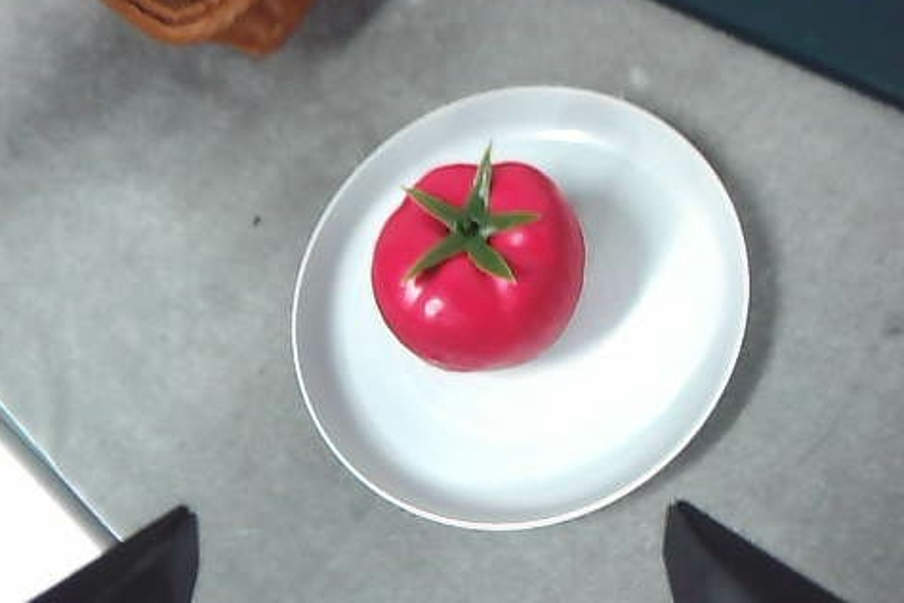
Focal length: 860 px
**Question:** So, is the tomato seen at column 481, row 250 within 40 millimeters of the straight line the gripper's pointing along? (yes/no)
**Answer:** Yes.

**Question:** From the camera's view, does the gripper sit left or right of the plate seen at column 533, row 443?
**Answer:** Left.

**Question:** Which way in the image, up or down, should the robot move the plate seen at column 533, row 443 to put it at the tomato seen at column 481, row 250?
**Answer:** Up.

